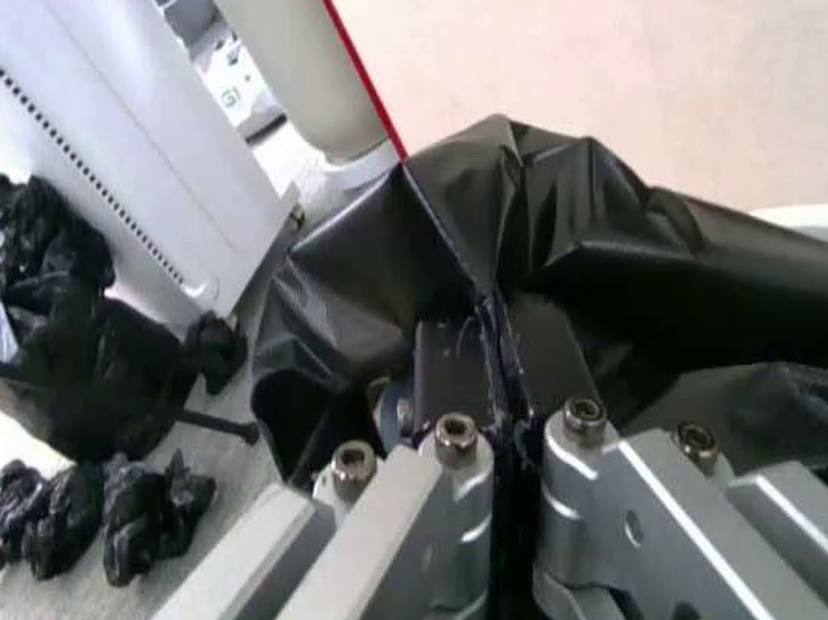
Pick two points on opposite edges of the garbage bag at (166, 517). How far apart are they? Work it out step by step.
Real span ≈ 15.3 cm
Edge pixels: (104, 517), (200, 517)
Apparent span = 200 - 104 = 96 px
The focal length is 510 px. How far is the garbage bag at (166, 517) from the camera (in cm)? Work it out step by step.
Depth = focal length · real span / apparent span = 510 · 15.3 / 96 = 81.3 cm
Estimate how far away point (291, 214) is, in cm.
129.7
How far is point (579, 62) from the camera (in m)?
0.51
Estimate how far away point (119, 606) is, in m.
0.86
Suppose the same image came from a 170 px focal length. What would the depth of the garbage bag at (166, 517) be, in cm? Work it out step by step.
Depth = focal length · real span / apparent span = 170 · 15.3 / 96 = 27.1 cm
